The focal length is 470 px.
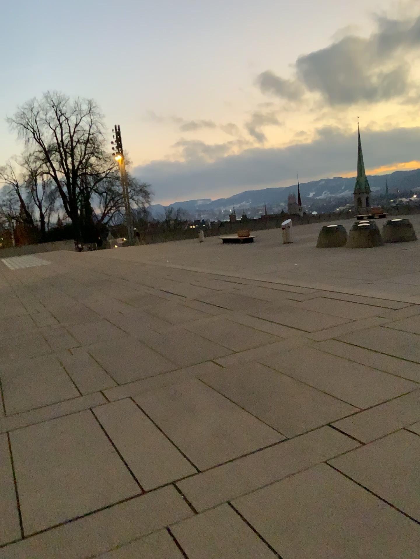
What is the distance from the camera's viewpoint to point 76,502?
117 inches

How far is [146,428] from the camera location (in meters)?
3.90

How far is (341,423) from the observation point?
11.8 feet

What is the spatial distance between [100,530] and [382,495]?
5.38 feet

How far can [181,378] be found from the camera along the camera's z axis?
4.97 m

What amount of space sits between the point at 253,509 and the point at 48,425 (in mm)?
2208

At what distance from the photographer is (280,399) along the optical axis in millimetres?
4168

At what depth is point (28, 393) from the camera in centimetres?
495

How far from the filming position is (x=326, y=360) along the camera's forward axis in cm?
497

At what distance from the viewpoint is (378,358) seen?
188 inches

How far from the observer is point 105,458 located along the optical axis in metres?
3.48

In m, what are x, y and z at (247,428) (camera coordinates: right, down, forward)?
(0.30, 1.23, 3.71)

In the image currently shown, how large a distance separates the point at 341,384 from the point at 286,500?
177 cm

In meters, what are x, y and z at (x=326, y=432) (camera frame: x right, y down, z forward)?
(0.88, 1.20, 3.49)

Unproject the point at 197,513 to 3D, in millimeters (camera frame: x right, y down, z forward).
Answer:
(-71, 1409, 2729)
